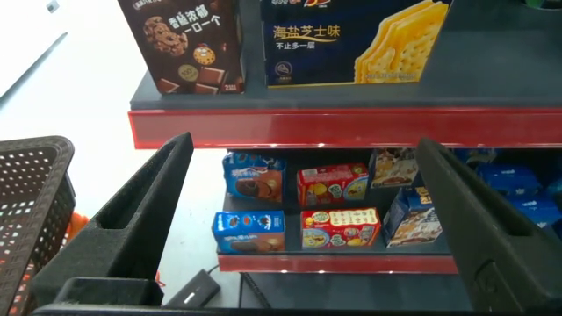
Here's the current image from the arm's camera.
Q: is the brown cookie box at pixel (183, 48) closer than 20 cm to the camera
Reply YES or NO.
A: NO
Q: Distance, the brown cookie box at pixel (183, 48) to the blue cracker box at pixel (352, 44)? Report lengths in cm. A rough figure will do. Use a full sentence.
A: In the real scene, the brown cookie box at pixel (183, 48) and the blue cracker box at pixel (352, 44) are separated by 15 cm, point to point.
Q: Which one is closer to the lens, the spot at (107, 65) or the blue cracker box at pixel (352, 44), in this image? Use a full sentence.
A: Between the spot at (107, 65) and the blue cracker box at pixel (352, 44), the one more in the foreground is the blue cracker box at pixel (352, 44).
Q: The spot at (91, 88) is further than the spot at (280, 75) by how much? Report lengths in cm. A rough figure will do. Use a full sentence.
A: With the spot at (280, 75) set to zero depth, the spot at (91, 88) sits at 149 cm.
Q: Depth check: is the spot at (181, 77) in front of the spot at (79, 149) from the camera's point of view? Reply YES or NO.
A: YES
Q: please estimate depth for the spot at (464, 114)
Report lengths in cm. A rough figure will do. Use a full sentence.
A: In camera coordinates, the spot at (464, 114) has a depth of 28 cm.
